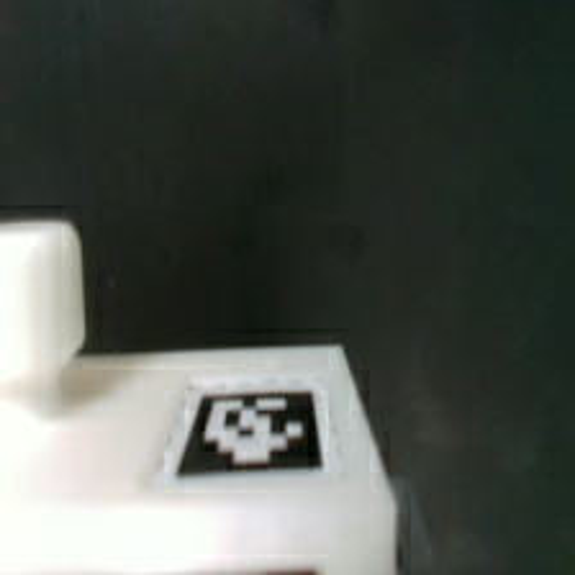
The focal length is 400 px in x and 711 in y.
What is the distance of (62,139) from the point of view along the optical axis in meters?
0.119

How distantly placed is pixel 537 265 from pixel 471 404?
32 mm

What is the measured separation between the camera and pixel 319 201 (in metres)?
0.124

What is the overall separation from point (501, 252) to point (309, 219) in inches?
2.39

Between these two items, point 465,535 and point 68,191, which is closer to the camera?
point 68,191

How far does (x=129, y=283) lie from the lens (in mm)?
127

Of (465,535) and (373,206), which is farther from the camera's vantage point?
(465,535)

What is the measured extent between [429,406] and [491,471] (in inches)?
1.05

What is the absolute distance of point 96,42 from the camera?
0.115m

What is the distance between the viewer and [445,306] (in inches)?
5.13

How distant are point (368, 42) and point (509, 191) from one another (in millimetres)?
51

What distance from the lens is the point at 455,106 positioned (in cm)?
12.0

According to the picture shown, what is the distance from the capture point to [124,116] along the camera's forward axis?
0.389 ft

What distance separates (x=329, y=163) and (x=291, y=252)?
2.0 centimetres

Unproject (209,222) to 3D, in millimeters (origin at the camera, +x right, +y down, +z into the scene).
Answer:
(-25, -11, 124)

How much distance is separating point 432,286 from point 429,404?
0.92 inches

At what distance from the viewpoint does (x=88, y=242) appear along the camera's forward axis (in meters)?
0.125

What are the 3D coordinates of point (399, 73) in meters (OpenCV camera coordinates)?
(0.031, -0.034, 0.118)

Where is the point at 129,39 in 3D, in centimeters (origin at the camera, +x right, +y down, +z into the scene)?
(-4.6, -3.9, 11.5)

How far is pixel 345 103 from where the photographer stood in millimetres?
119
